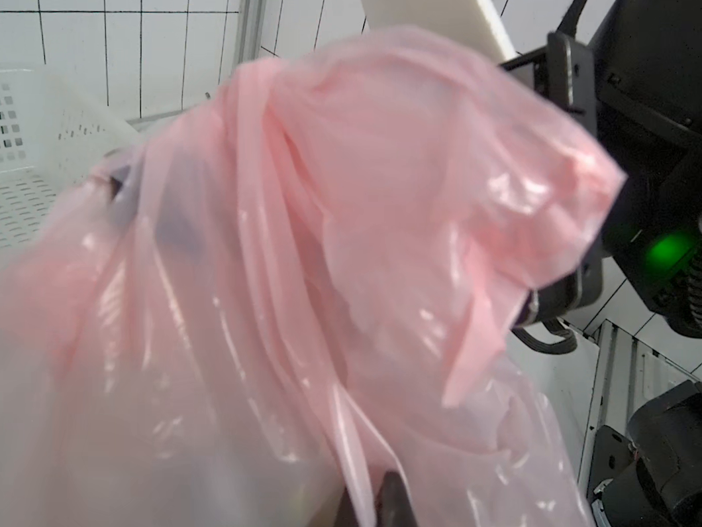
Q: Can you measure pixel column 38, row 168 to pixel column 675, row 408?
[A] 64.5 centimetres [B] 118.7 centimetres
A: [A]
Q: Tell me the distance from the viewpoint to pixel column 327, row 465.
[A] 8.3 centimetres [B] 4.0 centimetres [C] 17.3 centimetres
A: [A]
Q: Determine the distance from pixel column 18, row 154 to pixel column 37, row 118.
[A] 4.1 centimetres [B] 7.9 centimetres
A: [A]
Q: depth from camera for pixel column 38, row 168
[A] 78.9 centimetres [B] 50.0 centimetres [C] 124.7 centimetres [D] 31.6 centimetres
A: [B]
Q: the camera and pixel column 542, row 59 less than 6 centimetres apart?
[A] No [B] Yes
A: [A]
Q: Given pixel column 663, row 382 and pixel column 18, row 154, return the one closer to the camera.
[A] pixel column 663, row 382 [B] pixel column 18, row 154
A: [B]
Q: Is pixel column 675, row 408 nearer to the point the photo was taken from than pixel column 37, row 118?
[A] No [B] Yes
A: [B]
